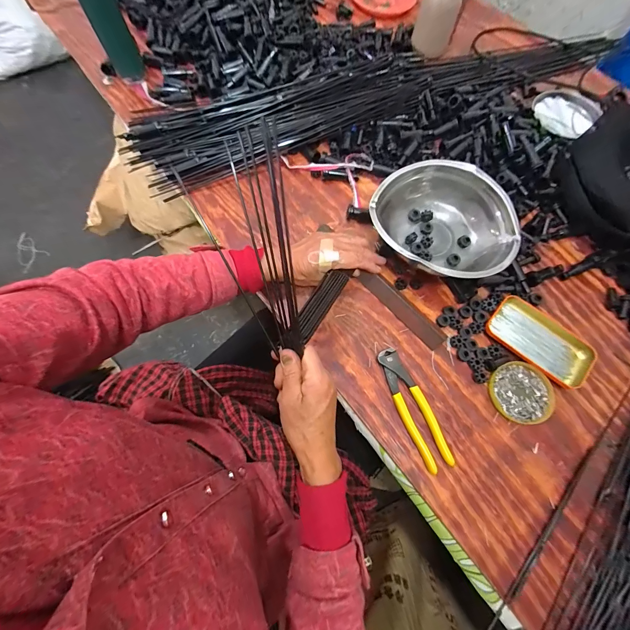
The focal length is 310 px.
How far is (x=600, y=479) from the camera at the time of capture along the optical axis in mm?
398

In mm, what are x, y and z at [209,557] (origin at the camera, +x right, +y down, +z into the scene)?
(-80, 183, 230)

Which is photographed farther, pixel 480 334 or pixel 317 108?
pixel 317 108

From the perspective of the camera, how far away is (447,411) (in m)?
0.427

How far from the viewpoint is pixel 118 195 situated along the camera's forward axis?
1.244m

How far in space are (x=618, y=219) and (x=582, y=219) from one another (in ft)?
0.150

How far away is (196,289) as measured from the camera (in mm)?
388

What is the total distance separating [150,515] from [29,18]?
9.475 feet

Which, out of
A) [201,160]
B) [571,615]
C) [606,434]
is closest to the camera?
[571,615]

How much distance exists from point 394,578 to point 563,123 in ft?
3.564

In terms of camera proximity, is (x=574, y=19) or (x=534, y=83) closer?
(x=534, y=83)

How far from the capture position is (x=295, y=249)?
459mm

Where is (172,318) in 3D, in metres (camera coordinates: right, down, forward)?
(-0.192, 0.005, 0.410)

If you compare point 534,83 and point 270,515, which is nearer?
point 270,515

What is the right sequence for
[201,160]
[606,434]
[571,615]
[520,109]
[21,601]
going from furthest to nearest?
[520,109] > [201,160] > [606,434] > [571,615] > [21,601]

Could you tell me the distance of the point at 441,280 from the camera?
49.3 centimetres

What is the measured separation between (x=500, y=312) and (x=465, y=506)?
0.895 feet

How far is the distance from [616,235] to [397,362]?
433mm

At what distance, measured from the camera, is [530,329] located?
0.464 metres

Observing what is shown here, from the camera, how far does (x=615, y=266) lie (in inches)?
20.05

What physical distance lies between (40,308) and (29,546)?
18.7 centimetres

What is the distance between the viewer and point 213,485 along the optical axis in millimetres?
320

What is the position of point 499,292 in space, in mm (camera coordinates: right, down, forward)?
(291, -36, 483)
